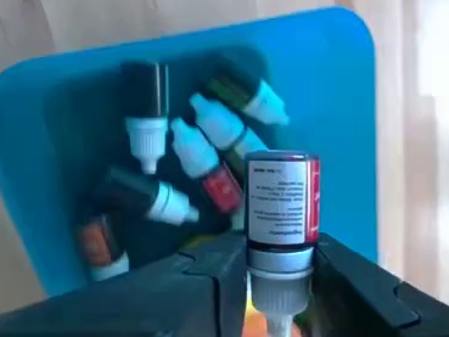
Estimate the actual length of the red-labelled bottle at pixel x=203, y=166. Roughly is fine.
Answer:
It measures roughly 5cm.
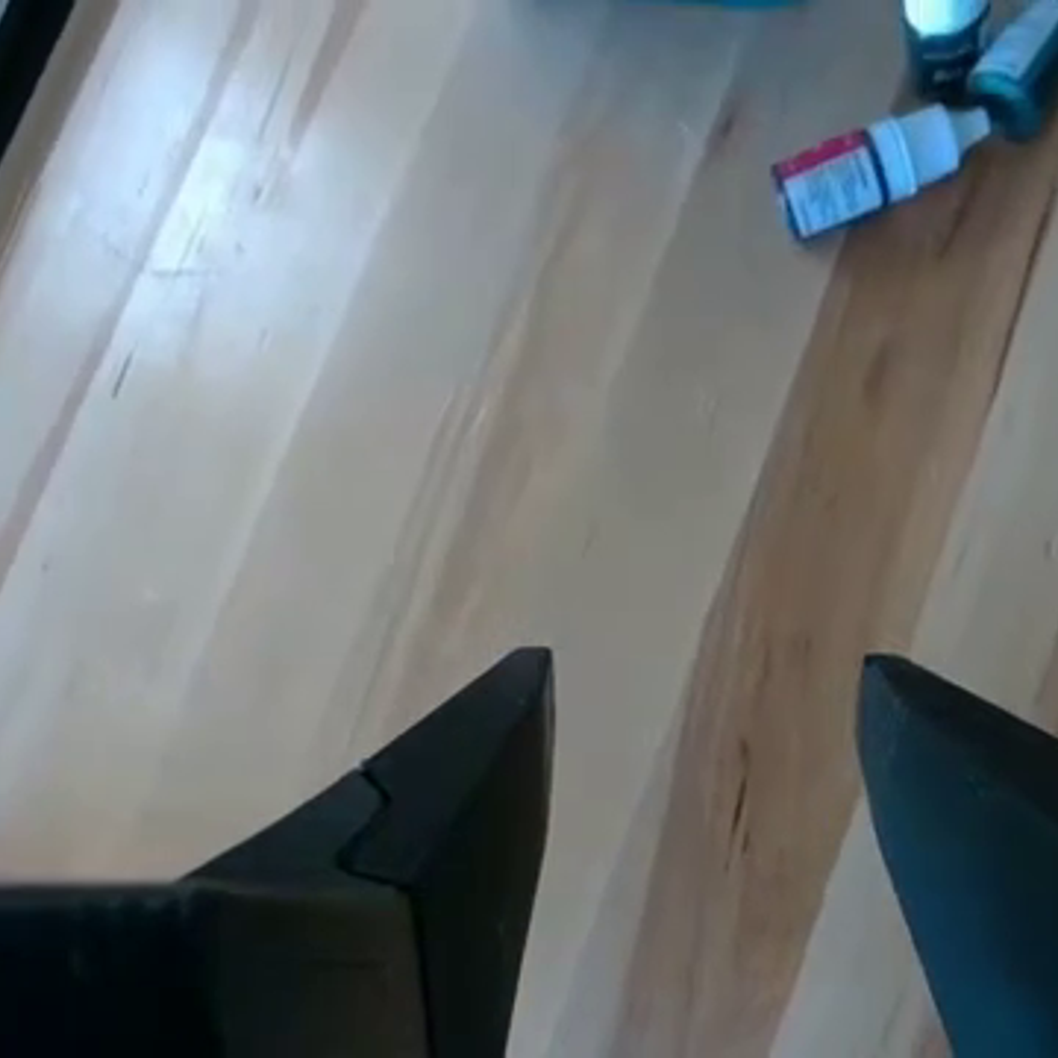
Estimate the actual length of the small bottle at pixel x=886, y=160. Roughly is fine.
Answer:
It measures roughly 5cm.
